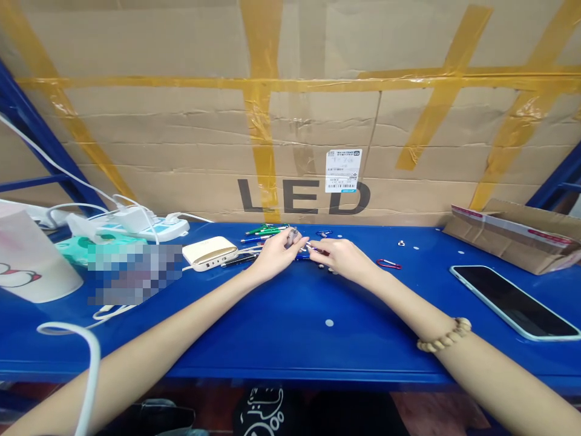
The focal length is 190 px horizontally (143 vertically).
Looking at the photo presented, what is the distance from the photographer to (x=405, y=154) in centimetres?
38.8

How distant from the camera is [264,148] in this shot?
1.383ft

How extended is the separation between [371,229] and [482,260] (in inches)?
9.25

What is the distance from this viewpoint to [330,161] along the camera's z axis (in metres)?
0.420

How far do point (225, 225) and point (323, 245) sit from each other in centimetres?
37.5

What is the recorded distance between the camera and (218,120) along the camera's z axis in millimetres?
390

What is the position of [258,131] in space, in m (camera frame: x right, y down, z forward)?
(-0.064, -0.233, 0.395)

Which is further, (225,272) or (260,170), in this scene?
(260,170)

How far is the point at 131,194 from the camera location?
0.532 meters

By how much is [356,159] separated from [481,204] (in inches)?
14.45

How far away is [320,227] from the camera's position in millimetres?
522

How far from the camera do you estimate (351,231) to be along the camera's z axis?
19.34 inches

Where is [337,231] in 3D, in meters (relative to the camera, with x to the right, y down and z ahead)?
(0.125, 0.046, 0.494)

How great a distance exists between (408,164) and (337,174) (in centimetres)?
15.7

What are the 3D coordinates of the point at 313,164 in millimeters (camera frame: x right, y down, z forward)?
(53, -160, 429)

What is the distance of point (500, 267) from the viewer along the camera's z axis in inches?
13.63

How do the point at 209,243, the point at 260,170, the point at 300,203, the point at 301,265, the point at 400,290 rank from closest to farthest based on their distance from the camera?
1. the point at 400,290
2. the point at 301,265
3. the point at 209,243
4. the point at 260,170
5. the point at 300,203

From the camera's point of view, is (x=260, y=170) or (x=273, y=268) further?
(x=260, y=170)

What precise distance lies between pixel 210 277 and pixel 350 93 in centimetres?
51.9

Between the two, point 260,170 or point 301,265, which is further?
point 260,170

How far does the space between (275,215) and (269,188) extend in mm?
102

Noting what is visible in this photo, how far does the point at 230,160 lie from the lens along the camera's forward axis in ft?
1.479

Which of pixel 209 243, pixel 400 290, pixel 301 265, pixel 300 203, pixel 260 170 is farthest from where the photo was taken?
pixel 300 203
